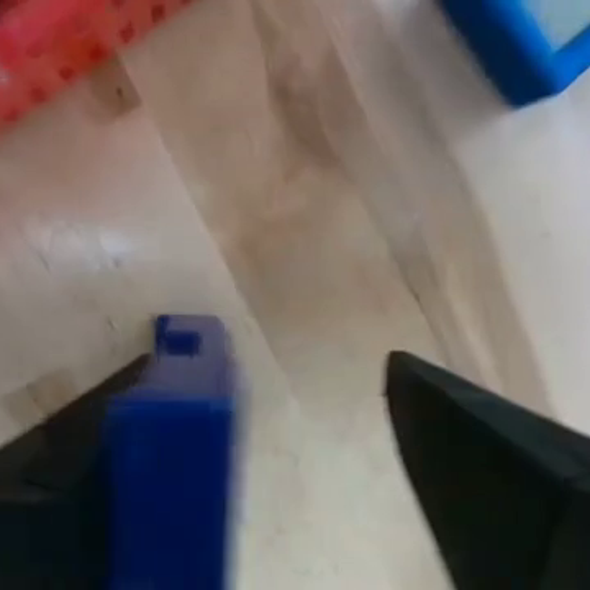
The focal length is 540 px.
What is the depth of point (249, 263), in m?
0.125
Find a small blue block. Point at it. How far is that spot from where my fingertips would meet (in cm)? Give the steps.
Where the fingertips would meet: pixel (284, 381), depth ≈ 10.9 cm
Small blue block: pixel (179, 433), depth ≈ 6.3 cm
Forward = object depth - fingertip depth = 6.3 - 10.9 = -4.6 cm
Right of the fingertips ≈ -1.7 cm
Down from the fingertips ≈ -0.2 cm
Total distance = sqrt(forward^2 + right^2 + down^2) = sqrt((-4.6)^2 + (-1.7)^2 + (-0.2)^2) = 4.9 cm
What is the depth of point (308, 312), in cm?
12.8
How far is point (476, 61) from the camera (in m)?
0.120
